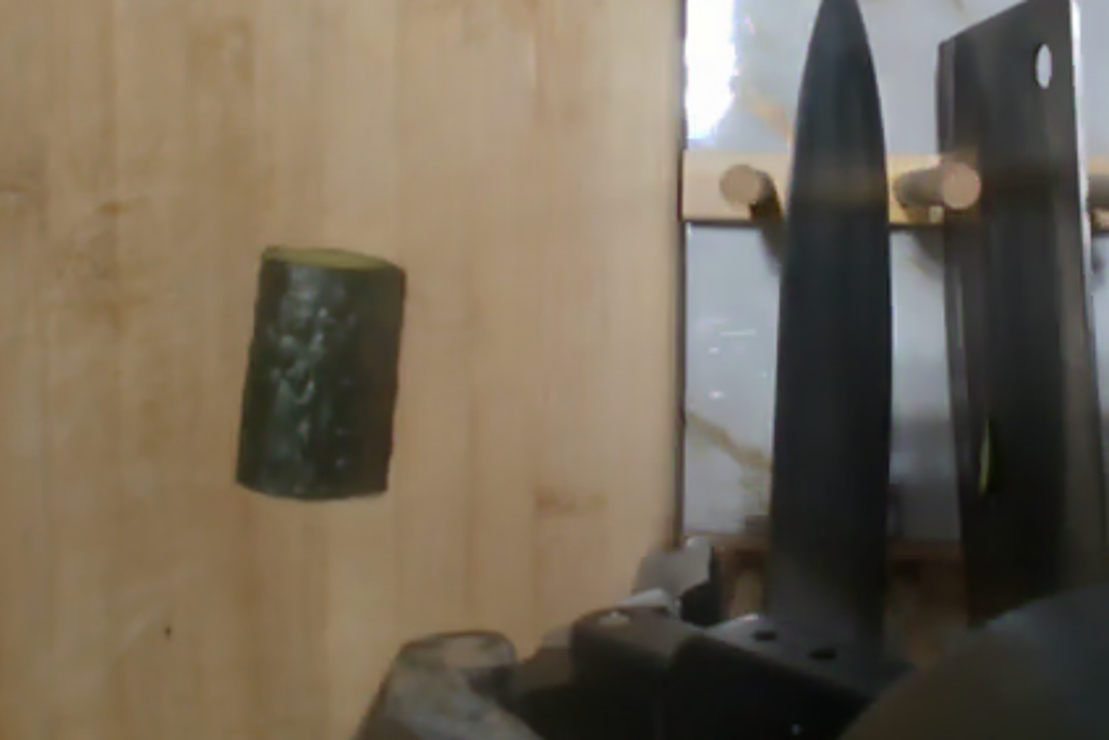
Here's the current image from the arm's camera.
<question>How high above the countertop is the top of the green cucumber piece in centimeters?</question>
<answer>5.2 centimetres</answer>
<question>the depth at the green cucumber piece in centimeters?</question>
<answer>30.5 centimetres</answer>
